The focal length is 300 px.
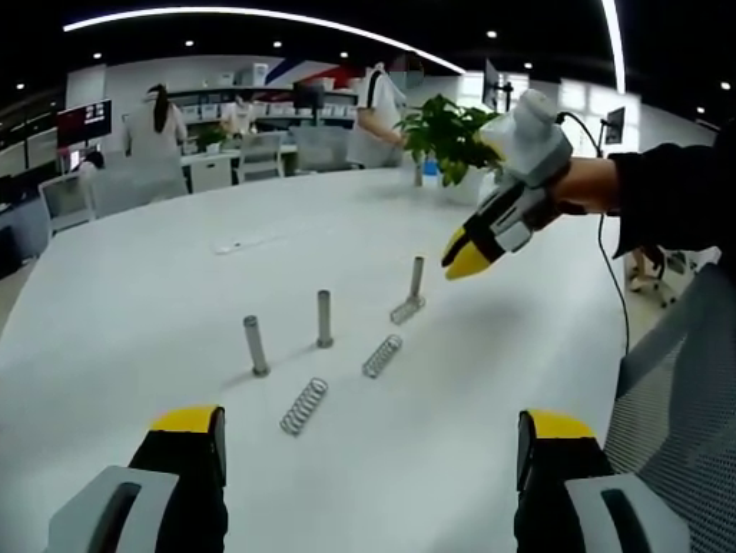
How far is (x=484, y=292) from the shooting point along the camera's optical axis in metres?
0.40

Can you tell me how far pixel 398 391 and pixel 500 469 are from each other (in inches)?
4.26

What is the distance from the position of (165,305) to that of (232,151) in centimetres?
318.2

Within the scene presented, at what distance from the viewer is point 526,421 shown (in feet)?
0.29

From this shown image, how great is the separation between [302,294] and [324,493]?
10.02 inches

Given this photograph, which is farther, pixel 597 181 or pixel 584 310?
pixel 584 310

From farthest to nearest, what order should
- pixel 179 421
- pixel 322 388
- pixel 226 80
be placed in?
1. pixel 226 80
2. pixel 322 388
3. pixel 179 421

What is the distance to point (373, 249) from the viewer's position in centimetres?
52.0

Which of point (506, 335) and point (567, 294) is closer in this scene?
point (506, 335)

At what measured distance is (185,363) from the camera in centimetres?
24.8

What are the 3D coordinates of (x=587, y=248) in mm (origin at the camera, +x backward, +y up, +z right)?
(-624, 70, 560)

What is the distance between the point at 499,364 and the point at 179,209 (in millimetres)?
870

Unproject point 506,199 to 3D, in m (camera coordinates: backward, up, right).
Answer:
(-0.285, 0.080, 0.144)

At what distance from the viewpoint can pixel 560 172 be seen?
0.22m

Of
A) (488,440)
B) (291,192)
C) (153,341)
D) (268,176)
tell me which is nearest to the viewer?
(488,440)

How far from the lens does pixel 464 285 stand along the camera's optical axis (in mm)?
419

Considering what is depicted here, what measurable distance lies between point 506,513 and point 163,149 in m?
2.53

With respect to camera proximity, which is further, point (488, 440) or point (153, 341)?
point (153, 341)

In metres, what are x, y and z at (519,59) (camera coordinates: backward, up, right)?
(-3.951, 3.958, 2.716)

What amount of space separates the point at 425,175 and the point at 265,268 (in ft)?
3.11

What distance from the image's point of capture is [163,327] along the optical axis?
291 mm

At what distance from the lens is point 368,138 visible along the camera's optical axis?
1.53 m

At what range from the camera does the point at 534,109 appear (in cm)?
19.7
